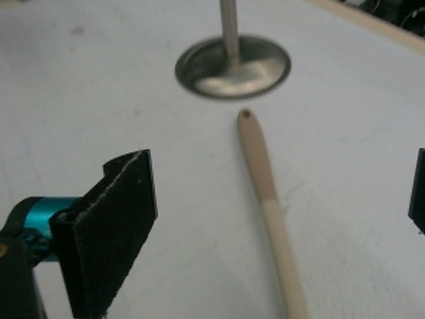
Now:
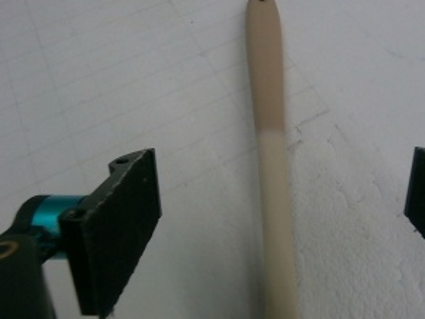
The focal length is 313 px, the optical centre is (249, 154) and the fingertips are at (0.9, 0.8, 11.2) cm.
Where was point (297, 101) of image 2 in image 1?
[282, 179]
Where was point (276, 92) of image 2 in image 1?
[267, 175]
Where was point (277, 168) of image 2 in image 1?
[277, 225]
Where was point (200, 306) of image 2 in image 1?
out of view
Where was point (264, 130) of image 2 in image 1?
[264, 199]
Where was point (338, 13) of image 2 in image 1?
[297, 119]
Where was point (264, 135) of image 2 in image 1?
[265, 203]
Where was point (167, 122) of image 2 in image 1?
[194, 205]
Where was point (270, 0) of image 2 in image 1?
[252, 116]
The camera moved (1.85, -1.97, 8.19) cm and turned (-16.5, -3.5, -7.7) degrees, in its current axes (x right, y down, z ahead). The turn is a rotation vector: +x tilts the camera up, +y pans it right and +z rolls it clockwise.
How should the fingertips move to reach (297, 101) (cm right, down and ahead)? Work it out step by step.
Match in image 1: (282, 179)
Lens distortion: small
Without the rotation = (282, 179) rotated by (16.5, 3.5, 7.7) degrees = (305, 94)
Disparity in x = 305 - 297 = 8 px, too small to triangulate
Depth by eye ~ 19.0 cm
Right of the camera = (x - centre x) * depth / focal length = (297 - 249) * 19.0 / 313 = 2.9 cm
Down from the camera = (y - centre y) * depth / focal length = (101 - 154) * 19.0 / 313 = -3.2 cm
From the fingertips = (right, down, depth) - fingertips = (2.9, -3.2, 19.0) - (0.9, 0.8, 11.2) = (2.0, -4.0, 7.8) cm
Between the fingers? no
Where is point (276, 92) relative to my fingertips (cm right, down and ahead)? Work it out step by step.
Match in image 1: (267, 175)
Lens distortion: small
Without the rotation = (267, 175) rotated by (16.5, 3.5, 7.7) degrees = (290, 87)
Disparity in x = 290 - 276 = 14 px
Pixels from centre = 290 - 249 = 41 px
Depth = (focal length * move right - pixels from centre * move ahead) / disparity = (313 * 1.85 - 41 * 8.19) / 14 = (579.05 - 335.79) / 14 = 243.26 / 14 = 17.4 cm
Right of the camera = (x - centre x) * depth / focal length = (276 - 249) * 17.4 / 313 = 1.5 cm
Down from the camera = (y - centre y) * depth / focal length = (92 - 154) * 17.4 / 313 = -3.4 cm
From the fingertips = (right, down, depth) - fingertips = (1.5, -3.4, 17.4) - (0.9, 0.8, 11.2) = (0.6, -4.2, 6.2) cm
Between the fingers? no
